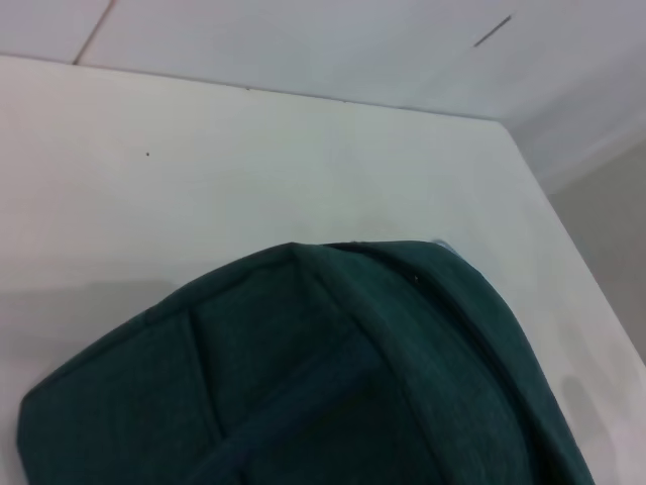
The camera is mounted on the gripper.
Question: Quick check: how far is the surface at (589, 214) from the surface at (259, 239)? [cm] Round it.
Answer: The distance is about 142 cm.

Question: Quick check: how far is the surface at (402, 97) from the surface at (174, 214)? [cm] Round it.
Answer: The distance is about 34 cm.

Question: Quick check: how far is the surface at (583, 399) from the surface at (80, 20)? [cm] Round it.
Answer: The distance is about 61 cm.

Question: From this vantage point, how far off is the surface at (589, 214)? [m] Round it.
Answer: It's about 1.64 m away.

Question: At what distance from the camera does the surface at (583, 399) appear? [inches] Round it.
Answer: 26 in or so.

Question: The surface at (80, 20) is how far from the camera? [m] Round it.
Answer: The surface at (80, 20) sits about 0.37 m away.

